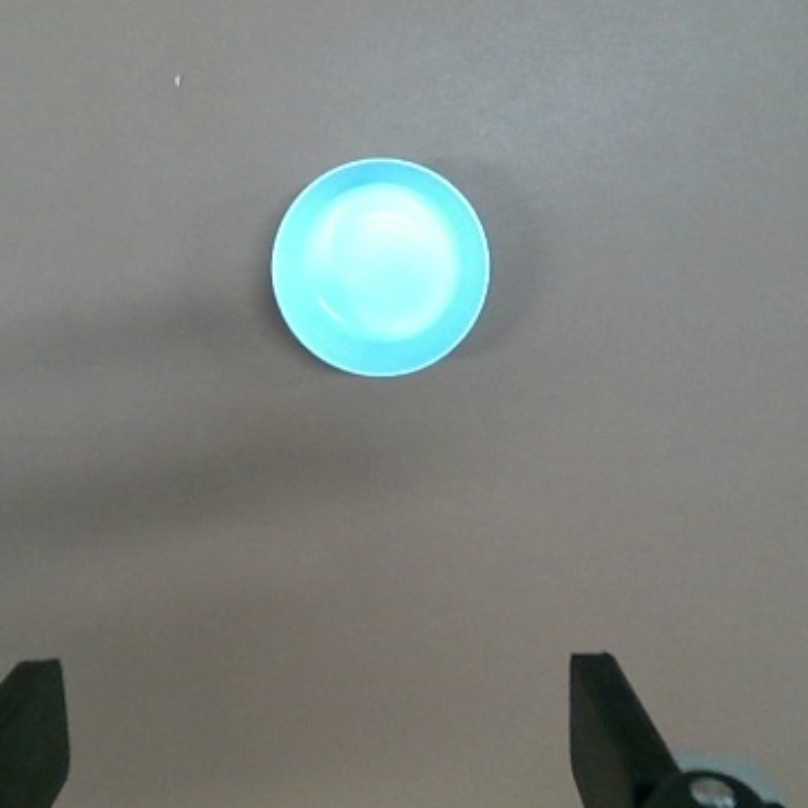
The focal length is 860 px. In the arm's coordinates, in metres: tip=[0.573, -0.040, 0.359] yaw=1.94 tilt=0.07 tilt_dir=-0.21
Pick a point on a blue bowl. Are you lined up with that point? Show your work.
Blue bowl: pixel (379, 266)
Spot straight below the gripper: (373, 358)
Offset right in the image ≈ 0.003 m
Offset up in the image ≈ 0.052 m
Image right, in the arm's axes = (cos(yaw), sin(yaw)) = (cos(1.94), sin(1.94)) = (-0.361, 0.933)
Image up, in the arm's axes = (-sin(yaw), cos(yaw)) = (-0.933, -0.361)
Move = offset right * image right + offset up * image up = 0.003 * (-0.361, 0.933) + 0.052 * (-0.933, -0.361) = (-0.050, -0.016) m
Goal = tip + move = (0.573, -0.040) + (-0.050, -0.016) = (0.523, -0.056) m
Distance to move = sqrt((-0.050)^2 + (-0.016)^2) = 0.052 m
Lined up (within 0.02 m)? 0.052 >= 0.02, so no
